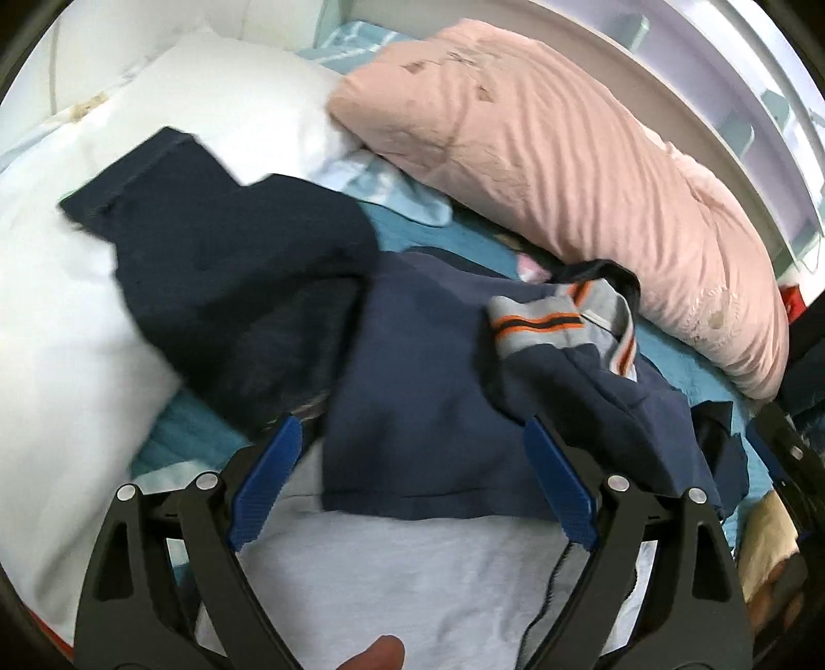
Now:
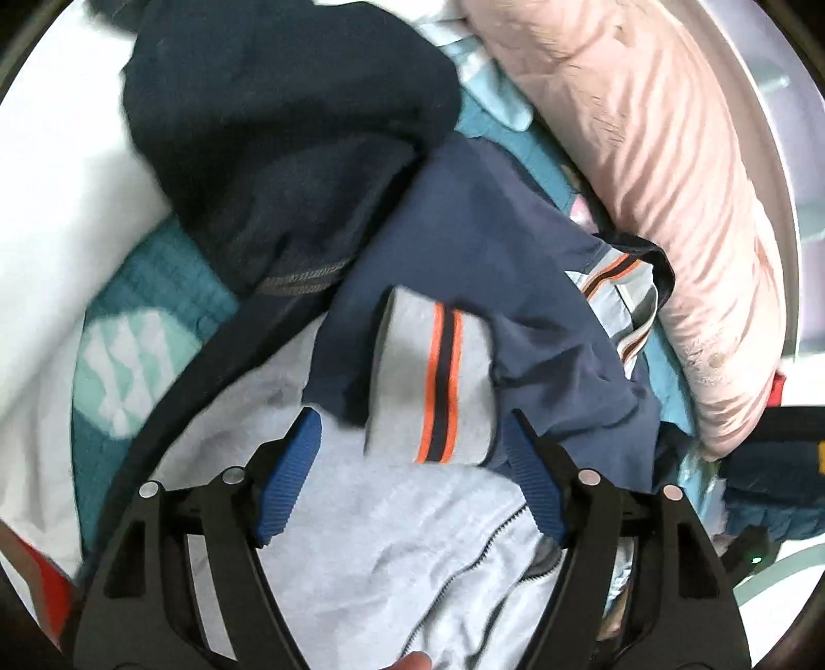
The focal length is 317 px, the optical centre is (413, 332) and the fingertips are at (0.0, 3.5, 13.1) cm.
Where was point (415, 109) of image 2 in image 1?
[340, 251]
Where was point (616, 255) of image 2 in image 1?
[567, 289]
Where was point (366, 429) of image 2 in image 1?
[385, 517]
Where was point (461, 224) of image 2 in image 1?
[416, 327]
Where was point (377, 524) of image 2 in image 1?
[425, 598]
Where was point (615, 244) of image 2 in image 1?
[564, 279]
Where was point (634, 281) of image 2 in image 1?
[596, 301]
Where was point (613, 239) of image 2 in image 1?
[561, 276]
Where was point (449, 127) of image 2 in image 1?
[377, 252]
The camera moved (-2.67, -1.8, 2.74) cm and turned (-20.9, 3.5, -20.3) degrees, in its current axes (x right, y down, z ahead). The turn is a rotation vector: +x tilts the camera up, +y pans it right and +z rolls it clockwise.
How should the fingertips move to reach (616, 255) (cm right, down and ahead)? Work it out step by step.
Same point in image 1: (567, 289)
Lens distortion: too large to triangulate
Depth ~ 22.7 cm
Right of the camera ~ 17.6 cm
Down from the camera ~ -6.7 cm
From the fingertips = (right, down, depth) - fingertips = (17.6, -6.7, 22.7) - (0.0, 3.5, 13.1) = (17.6, -10.2, 9.6) cm
Is that point where the fingertips would close? no
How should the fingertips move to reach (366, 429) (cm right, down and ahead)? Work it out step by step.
Same point in image 1: (385, 517)
Lens distortion: too large to triangulate
Depth ~ 14.0 cm
Right of the camera ~ -2.2 cm
Down from the camera ~ 4.5 cm
From the fingertips = (right, down, depth) - fingertips = (-2.2, 4.5, 14.0) - (0.0, 3.5, 13.1) = (-2.2, 1.0, 0.9) cm
Is that point where the fingertips would close? maybe
